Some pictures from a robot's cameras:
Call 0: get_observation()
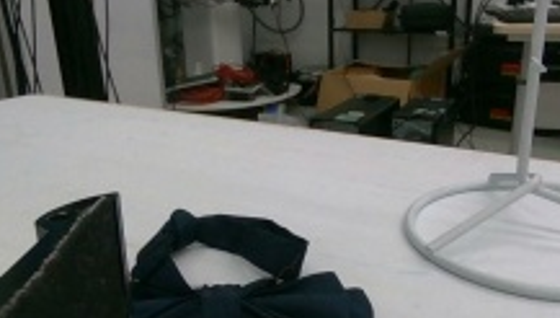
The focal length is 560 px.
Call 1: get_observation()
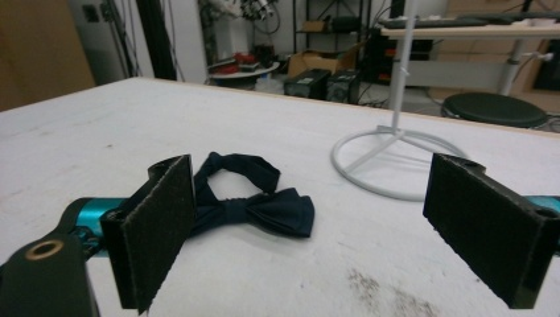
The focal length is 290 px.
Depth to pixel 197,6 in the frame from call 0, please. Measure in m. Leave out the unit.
3.17
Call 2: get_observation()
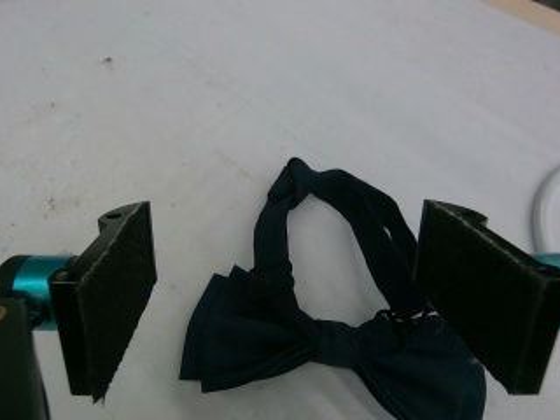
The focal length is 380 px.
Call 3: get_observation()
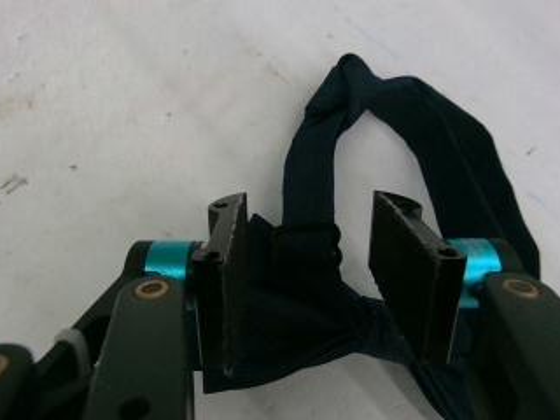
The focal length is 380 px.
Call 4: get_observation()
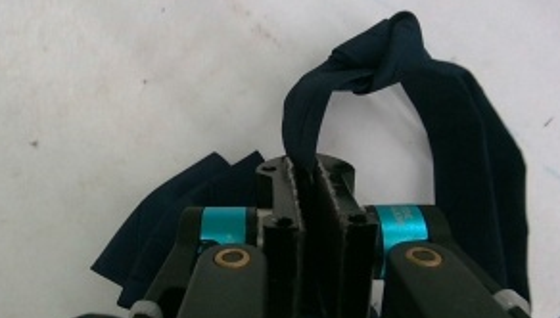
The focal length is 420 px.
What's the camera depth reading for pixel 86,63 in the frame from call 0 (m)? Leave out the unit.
1.44
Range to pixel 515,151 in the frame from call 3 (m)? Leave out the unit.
0.14
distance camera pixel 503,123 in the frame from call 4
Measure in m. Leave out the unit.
0.13
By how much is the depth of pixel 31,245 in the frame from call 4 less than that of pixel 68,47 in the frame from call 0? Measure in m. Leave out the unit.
1.30
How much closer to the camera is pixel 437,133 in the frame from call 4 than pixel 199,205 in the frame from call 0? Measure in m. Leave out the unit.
0.22
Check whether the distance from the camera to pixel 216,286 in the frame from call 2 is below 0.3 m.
Yes
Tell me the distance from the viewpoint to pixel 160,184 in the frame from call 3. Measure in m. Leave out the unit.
0.13
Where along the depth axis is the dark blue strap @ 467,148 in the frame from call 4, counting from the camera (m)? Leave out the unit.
0.12
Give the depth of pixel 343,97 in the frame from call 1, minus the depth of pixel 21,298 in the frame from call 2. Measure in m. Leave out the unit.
1.68
